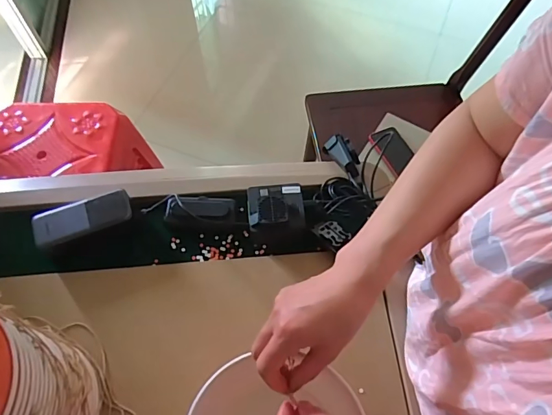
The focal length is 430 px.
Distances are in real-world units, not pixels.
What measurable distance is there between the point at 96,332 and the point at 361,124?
0.847 m

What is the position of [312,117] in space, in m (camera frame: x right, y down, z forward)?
(0.097, -0.238, 1.140)

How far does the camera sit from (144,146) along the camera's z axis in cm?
102.9

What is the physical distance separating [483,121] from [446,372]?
0.233 metres

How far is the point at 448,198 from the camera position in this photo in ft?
1.278

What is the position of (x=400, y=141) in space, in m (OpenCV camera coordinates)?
(0.314, -0.166, 1.086)

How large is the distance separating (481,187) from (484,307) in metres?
0.118

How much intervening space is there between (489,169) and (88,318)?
0.503m

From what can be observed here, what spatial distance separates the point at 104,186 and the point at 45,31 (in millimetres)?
1664

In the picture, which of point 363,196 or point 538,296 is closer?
point 538,296

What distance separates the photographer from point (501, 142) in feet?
1.252

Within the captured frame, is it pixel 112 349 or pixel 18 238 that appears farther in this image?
pixel 18 238

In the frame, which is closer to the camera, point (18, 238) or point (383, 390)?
point (383, 390)

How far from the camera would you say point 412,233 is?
385 millimetres

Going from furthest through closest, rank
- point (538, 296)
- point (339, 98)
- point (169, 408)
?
point (339, 98)
point (169, 408)
point (538, 296)

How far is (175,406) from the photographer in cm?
49.5

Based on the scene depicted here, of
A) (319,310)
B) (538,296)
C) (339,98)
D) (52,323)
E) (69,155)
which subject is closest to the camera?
(538,296)

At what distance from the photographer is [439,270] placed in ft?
1.345

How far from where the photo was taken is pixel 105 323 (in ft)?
1.823

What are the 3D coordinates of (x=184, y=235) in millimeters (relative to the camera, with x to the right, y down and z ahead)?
(-133, 40, 622)

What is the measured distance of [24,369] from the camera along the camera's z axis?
0.368 m

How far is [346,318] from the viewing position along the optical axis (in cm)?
36.1

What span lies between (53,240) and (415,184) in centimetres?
45.5
